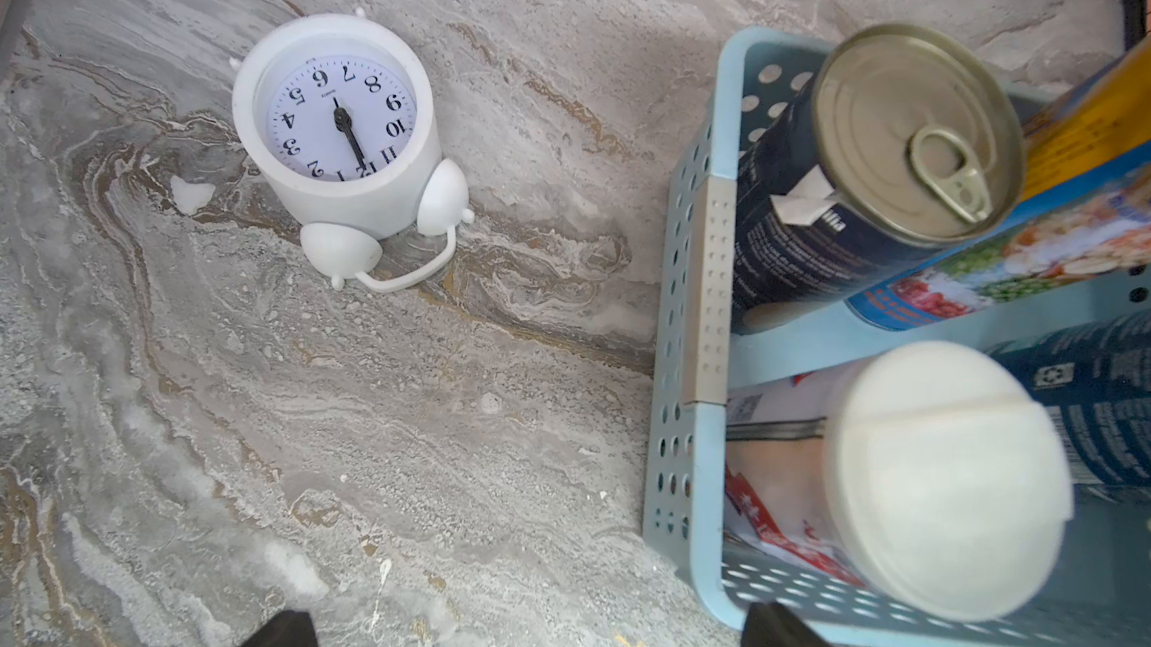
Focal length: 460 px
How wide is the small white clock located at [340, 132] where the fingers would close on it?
7.8 centimeters

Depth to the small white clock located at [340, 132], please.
21.1 centimeters

